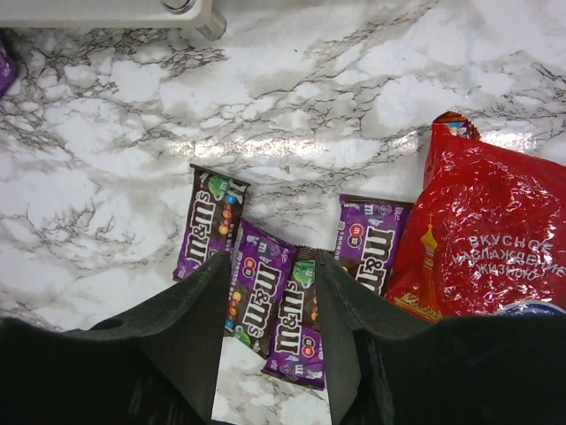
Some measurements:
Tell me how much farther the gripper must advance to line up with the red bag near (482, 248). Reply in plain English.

Roughly 5.5 centimeters ahead of the tips.

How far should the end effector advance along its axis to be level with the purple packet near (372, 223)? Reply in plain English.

10.3 centimeters from the fingertips.

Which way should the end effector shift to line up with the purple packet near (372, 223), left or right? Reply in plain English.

That's right.

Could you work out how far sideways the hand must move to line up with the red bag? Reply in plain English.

14.4 centimeters right, more or less.

